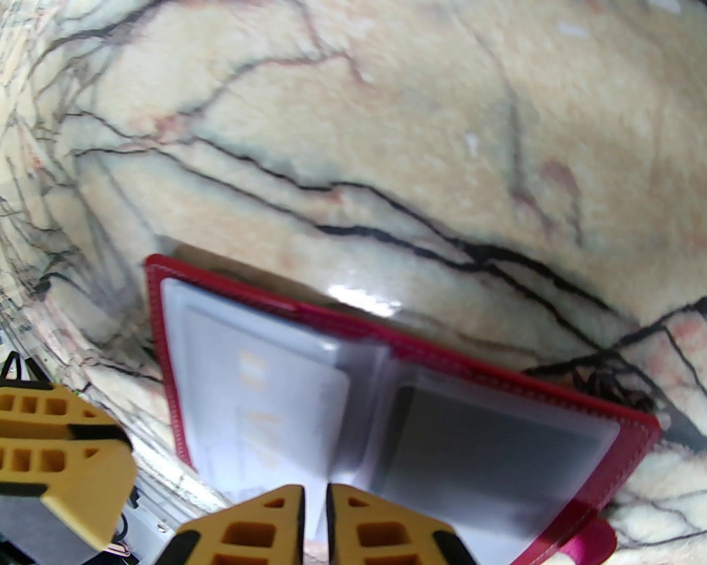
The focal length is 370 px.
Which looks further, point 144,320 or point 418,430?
point 144,320

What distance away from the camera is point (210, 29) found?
0.082 metres

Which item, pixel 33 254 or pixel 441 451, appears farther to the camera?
pixel 33 254

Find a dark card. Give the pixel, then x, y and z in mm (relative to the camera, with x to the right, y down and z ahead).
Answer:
(486, 442), at (38, 36, 73)

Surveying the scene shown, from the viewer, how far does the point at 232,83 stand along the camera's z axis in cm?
8.4

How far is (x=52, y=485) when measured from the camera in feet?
0.233

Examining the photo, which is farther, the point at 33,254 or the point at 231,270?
the point at 33,254

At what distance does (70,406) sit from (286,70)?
0.131m

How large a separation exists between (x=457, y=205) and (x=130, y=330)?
13.9 cm

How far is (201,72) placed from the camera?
0.088 m

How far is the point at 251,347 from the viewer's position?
9.5cm

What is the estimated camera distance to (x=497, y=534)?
0.257ft

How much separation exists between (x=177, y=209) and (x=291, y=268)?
4.4 cm

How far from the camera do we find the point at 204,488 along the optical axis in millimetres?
166

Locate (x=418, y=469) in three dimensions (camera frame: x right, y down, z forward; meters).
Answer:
(0.025, 0.047, 0.084)

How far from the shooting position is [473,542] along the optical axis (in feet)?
0.274

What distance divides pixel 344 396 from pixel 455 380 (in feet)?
0.086

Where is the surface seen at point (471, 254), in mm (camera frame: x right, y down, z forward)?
(31, -6, 71)
